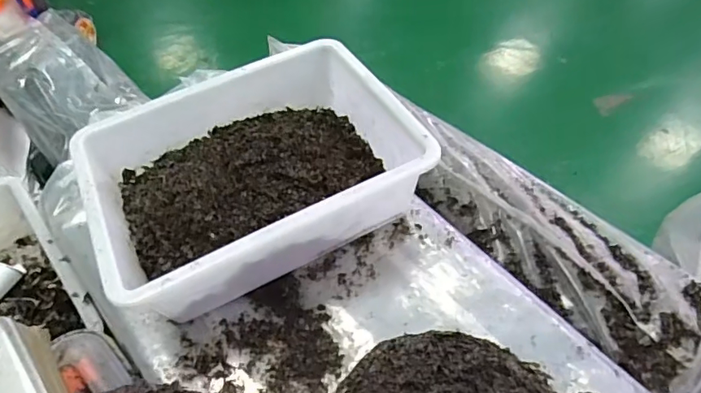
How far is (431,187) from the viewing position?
0.718 metres

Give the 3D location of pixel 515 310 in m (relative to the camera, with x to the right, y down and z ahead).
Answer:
(0.176, 0.122, 0.557)

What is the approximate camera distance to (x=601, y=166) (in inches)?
83.72

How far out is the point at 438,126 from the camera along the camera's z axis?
80.2 centimetres

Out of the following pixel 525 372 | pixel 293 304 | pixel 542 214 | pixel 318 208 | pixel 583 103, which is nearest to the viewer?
pixel 525 372

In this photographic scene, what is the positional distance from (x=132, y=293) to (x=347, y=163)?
0.980 feet

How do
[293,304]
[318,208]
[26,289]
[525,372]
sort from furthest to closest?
[26,289], [293,304], [318,208], [525,372]

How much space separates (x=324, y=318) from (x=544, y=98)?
195.4 centimetres

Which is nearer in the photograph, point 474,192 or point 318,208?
point 318,208

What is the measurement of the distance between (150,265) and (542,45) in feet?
6.976

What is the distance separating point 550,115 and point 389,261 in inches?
73.52

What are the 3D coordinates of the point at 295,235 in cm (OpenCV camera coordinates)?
(-5.6, 4.1, 53.7)

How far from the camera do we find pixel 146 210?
0.606 m

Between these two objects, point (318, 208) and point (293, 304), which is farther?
point (293, 304)

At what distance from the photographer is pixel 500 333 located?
21.16 inches

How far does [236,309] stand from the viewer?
585 millimetres

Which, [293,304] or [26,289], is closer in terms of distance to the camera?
[293,304]

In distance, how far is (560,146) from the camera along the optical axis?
2238 millimetres

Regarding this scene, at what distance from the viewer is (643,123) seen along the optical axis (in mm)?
1995

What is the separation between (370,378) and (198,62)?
2.128 m

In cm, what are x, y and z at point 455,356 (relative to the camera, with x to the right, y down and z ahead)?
(9.8, 14.8, 48.4)

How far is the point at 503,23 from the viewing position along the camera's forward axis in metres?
2.572

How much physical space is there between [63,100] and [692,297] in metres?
0.980
